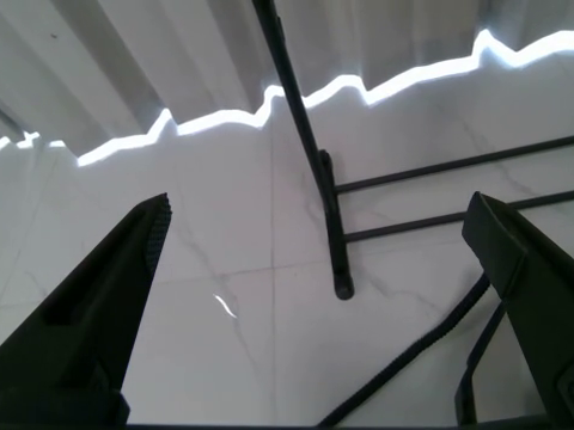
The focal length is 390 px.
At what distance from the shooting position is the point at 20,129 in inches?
50.09

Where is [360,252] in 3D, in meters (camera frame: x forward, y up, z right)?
(0.863, -0.084, 0.162)

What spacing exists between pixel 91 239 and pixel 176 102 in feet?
1.476

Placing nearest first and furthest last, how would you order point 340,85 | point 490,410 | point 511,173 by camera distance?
point 490,410 → point 511,173 → point 340,85

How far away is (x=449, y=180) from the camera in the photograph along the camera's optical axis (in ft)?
2.963

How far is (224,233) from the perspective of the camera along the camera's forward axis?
0.973 metres

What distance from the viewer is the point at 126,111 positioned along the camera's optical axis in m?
1.104

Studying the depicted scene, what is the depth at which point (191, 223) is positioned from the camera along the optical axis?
1.009 metres

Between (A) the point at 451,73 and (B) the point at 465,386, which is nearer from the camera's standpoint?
(B) the point at 465,386

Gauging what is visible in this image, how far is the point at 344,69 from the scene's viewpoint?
1042mm

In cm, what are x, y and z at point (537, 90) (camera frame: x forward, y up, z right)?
(96.0, 31.1, 62.3)

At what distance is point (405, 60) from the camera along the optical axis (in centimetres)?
101.1

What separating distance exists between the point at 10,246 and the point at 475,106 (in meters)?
1.353

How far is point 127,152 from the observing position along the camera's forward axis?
118.7 cm

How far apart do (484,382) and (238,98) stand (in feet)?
2.917

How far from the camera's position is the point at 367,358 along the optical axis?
745 mm

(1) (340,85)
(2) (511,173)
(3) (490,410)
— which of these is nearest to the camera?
(3) (490,410)

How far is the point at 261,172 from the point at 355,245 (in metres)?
0.328

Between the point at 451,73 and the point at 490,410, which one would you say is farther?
the point at 451,73

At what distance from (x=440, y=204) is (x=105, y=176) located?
939 millimetres

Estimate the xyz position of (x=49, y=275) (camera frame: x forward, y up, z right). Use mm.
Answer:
(1047, -165, -647)

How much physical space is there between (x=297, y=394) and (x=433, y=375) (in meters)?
0.256

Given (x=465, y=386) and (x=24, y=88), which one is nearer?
(x=465, y=386)
